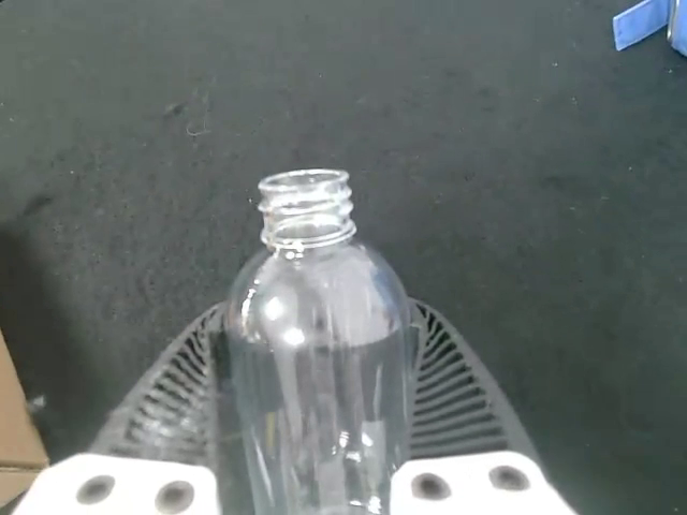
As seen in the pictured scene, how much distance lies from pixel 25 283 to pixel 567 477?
0.27 m

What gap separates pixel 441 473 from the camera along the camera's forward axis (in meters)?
0.08

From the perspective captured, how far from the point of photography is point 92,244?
0.26m

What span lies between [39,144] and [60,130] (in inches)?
0.61

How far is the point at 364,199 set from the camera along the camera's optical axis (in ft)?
0.81

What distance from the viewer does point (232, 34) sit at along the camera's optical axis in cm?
31.2

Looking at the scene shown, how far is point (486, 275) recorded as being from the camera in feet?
0.72

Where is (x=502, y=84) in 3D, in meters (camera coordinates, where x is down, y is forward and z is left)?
(-0.090, 0.261, -0.088)

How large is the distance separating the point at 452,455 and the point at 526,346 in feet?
0.44

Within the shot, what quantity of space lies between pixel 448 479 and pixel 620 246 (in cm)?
17.7

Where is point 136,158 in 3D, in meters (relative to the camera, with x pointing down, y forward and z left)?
(-0.055, 0.283, 0.116)

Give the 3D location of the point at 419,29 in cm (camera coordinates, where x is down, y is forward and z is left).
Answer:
(-13.1, 28.6, -4.8)

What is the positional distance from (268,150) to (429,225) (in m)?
0.10

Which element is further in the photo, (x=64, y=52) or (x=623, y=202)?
(x=64, y=52)

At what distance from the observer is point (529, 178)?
0.24 m

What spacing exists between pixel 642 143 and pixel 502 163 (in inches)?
2.48

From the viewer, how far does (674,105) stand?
0.760ft

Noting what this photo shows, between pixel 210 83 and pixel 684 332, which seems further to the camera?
pixel 210 83

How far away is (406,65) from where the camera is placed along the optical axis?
27.8cm

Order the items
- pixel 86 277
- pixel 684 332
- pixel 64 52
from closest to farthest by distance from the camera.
1. pixel 684 332
2. pixel 86 277
3. pixel 64 52

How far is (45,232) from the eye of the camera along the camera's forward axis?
27.1 centimetres

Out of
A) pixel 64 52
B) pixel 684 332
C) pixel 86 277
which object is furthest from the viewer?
pixel 64 52
